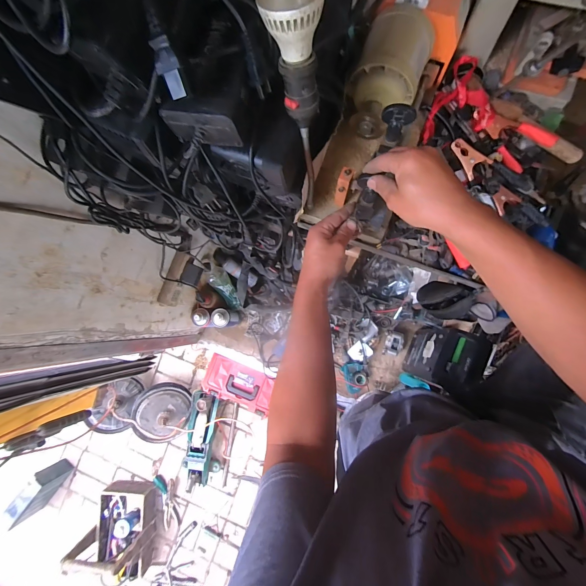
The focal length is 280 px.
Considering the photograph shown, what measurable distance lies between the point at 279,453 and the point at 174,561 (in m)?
1.537

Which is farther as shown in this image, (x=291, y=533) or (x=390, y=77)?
(x=390, y=77)

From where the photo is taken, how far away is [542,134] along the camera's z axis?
1.574 feet

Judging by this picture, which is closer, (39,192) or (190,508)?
(39,192)

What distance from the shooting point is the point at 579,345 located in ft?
0.798

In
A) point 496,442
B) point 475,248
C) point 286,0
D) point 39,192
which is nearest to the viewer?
point 286,0

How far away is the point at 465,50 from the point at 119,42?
56.6 cm

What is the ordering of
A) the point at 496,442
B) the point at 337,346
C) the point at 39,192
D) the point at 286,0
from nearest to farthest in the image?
the point at 286,0, the point at 496,442, the point at 39,192, the point at 337,346

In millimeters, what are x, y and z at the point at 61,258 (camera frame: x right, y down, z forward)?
(-384, -57, 466)

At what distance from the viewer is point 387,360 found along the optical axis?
3.391 feet

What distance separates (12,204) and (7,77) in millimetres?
170

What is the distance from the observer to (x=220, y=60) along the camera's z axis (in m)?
0.294

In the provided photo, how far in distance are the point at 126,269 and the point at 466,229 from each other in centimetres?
62.5

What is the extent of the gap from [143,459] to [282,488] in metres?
1.479

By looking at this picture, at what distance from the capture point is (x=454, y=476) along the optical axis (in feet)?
0.967

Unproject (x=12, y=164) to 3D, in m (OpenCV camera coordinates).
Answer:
(-0.359, -0.164, 0.359)

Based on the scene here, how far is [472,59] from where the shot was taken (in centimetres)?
49.7

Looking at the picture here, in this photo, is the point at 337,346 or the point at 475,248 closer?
the point at 475,248

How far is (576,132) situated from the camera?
42.15 inches

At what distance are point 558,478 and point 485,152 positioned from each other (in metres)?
0.491

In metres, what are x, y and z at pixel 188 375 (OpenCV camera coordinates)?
(-0.525, 0.415, 1.407)

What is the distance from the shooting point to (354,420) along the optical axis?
59.1 cm

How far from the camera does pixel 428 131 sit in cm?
51.3
